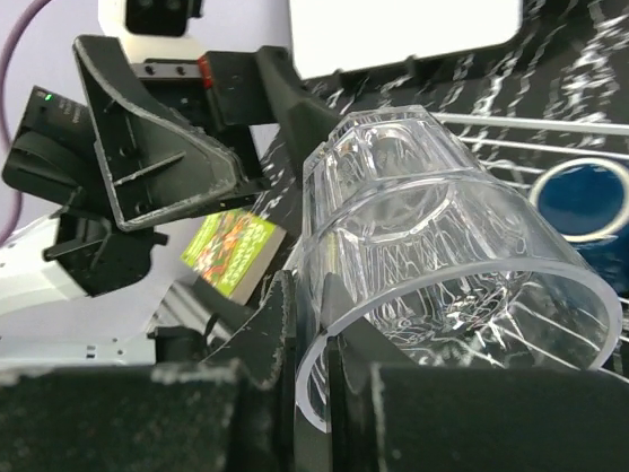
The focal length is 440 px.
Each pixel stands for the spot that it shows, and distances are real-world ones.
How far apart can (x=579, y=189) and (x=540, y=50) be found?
11.39 inches

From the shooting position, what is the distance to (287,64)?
0.294m

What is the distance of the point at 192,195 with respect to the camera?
202 millimetres

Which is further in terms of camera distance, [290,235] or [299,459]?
[290,235]

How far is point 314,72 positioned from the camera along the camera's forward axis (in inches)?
30.35

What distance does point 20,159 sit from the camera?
27.8cm

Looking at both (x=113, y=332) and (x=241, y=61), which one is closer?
(x=241, y=61)

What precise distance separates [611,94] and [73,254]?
52.9 centimetres

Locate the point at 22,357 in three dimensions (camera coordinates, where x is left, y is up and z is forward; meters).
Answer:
(0.285, -0.118, 0.431)

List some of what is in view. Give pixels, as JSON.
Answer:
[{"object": "clear glass cup", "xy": [438, 246]}]

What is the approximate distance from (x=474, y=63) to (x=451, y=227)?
570 mm

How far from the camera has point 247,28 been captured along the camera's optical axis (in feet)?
2.557

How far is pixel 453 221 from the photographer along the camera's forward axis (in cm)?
10.2

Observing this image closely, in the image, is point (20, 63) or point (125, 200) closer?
point (125, 200)

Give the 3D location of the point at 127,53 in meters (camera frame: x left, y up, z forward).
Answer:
(0.111, 0.108, 0.259)

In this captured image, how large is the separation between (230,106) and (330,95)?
0.530m

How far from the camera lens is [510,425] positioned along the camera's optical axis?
0.102ft

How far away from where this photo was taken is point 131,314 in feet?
2.681
